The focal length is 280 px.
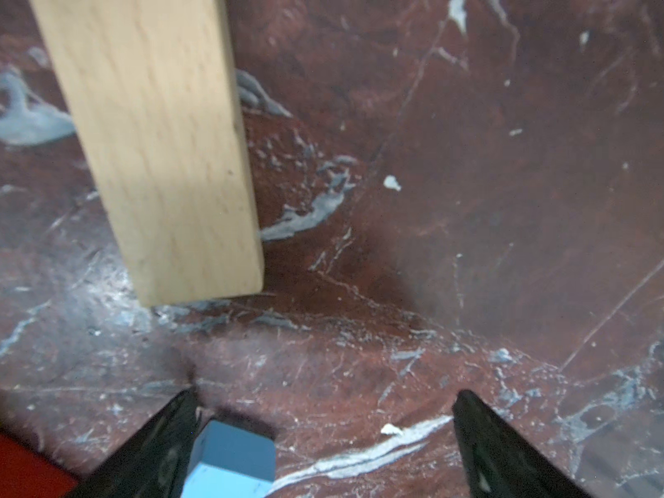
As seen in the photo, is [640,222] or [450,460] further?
[450,460]

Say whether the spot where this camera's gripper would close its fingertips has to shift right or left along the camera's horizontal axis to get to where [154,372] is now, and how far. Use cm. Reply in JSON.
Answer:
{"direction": "left", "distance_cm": 5.7}

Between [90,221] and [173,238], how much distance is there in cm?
2.9

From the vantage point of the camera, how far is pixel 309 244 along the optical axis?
0.08m

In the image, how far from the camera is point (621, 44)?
0.253 feet

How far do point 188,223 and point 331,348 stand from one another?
6.4cm

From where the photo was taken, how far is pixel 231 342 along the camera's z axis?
9.3 cm

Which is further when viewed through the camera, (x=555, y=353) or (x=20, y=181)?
(x=555, y=353)

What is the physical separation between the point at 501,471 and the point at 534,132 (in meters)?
0.09

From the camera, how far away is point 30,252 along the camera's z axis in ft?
0.23

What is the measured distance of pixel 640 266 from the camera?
0.11m

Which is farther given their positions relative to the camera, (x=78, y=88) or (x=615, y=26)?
(x=615, y=26)

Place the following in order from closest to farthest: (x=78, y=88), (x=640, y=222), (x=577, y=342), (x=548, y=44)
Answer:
(x=78, y=88)
(x=548, y=44)
(x=640, y=222)
(x=577, y=342)

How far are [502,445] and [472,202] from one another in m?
0.06

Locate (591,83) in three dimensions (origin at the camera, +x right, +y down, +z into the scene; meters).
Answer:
(0.072, -0.043, 0.080)

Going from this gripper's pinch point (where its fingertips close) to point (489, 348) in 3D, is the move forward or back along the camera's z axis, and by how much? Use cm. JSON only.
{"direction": "forward", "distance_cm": 1.9}

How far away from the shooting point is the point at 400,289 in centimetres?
9.6

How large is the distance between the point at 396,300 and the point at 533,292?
0.177 feet

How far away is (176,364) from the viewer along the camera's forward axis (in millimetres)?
92

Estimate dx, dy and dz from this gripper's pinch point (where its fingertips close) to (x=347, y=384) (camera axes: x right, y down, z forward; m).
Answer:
(0.008, 0.000, 0.013)

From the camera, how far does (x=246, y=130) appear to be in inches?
2.68

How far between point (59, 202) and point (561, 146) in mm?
139

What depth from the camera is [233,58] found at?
0.203 ft

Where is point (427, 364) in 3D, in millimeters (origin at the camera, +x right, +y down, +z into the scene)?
(38, 43, 113)

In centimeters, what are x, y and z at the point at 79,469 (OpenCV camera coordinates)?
(-9.4, 7.7, 10.3)

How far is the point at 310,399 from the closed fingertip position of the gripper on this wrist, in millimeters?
15

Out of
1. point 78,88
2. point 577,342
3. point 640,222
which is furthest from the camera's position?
point 577,342
